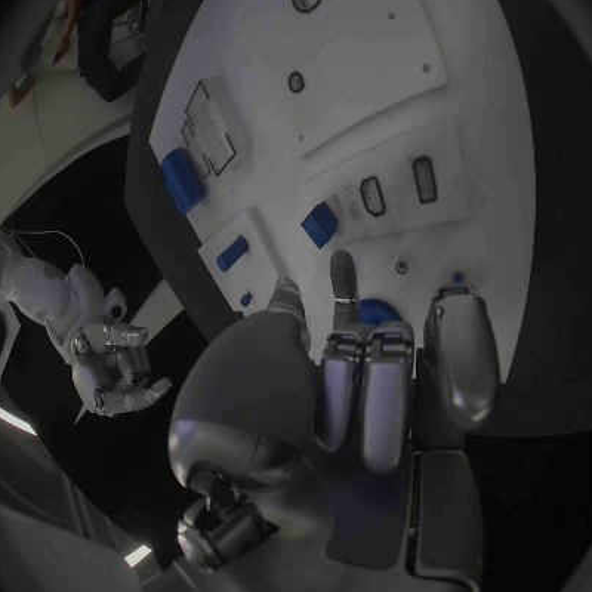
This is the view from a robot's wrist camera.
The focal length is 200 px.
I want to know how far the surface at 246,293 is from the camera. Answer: 11.1 inches
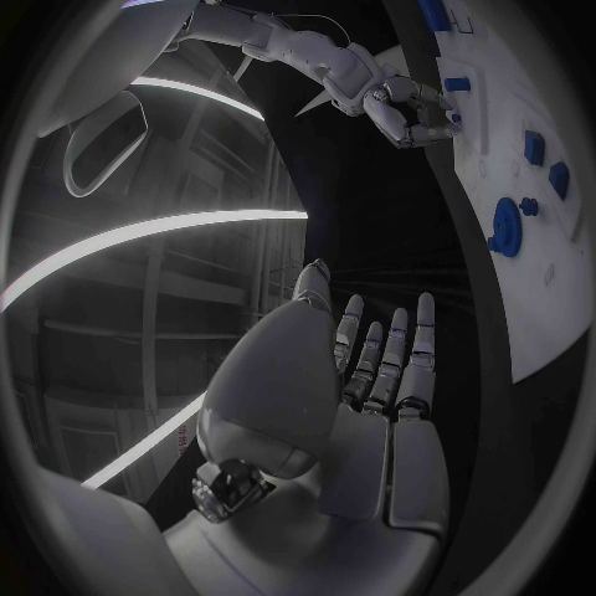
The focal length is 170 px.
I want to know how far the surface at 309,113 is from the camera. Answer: 44.6 inches
